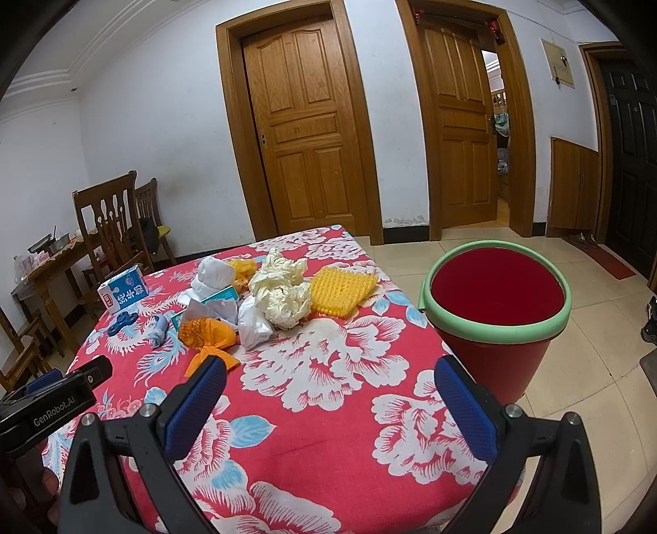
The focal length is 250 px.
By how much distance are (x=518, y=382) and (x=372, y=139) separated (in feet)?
5.315

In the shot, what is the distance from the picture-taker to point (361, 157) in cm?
153.4

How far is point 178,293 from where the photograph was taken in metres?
0.408

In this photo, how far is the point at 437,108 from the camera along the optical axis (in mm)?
1405

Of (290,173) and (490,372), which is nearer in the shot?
(490,372)

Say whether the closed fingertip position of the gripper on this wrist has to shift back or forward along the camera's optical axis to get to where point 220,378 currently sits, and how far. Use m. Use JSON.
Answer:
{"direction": "back", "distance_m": 0.028}

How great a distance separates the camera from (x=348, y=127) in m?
1.605

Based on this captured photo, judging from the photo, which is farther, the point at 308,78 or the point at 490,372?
the point at 308,78

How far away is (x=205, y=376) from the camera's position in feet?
0.290

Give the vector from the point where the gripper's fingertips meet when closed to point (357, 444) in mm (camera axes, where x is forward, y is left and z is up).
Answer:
(19, -18, -73)

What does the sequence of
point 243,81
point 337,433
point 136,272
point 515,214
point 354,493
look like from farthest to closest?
point 515,214 > point 243,81 > point 136,272 > point 337,433 > point 354,493

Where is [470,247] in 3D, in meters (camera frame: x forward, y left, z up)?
(0.408, -0.258, 0.069)

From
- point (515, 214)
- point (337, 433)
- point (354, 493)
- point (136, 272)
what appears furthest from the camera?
point (515, 214)

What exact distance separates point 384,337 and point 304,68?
81.76 inches

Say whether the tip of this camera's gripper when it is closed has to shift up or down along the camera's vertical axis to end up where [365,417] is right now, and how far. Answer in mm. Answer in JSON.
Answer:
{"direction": "down", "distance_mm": 60}

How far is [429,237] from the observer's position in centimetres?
177.1

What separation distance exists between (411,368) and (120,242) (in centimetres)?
133.3

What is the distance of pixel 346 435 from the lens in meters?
0.155

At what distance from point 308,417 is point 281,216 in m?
2.079

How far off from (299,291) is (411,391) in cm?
15.2

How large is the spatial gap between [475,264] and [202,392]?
1.552ft

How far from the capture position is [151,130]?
1475mm

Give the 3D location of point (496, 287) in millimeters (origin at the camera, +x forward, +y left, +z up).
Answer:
(422, -331, -5)

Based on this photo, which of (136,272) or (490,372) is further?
(136,272)

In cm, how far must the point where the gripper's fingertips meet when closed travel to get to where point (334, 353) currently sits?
10.5

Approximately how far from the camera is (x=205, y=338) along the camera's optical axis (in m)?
0.233

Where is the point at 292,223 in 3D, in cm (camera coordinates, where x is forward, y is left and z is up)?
(211.3, 32.0, 52.8)
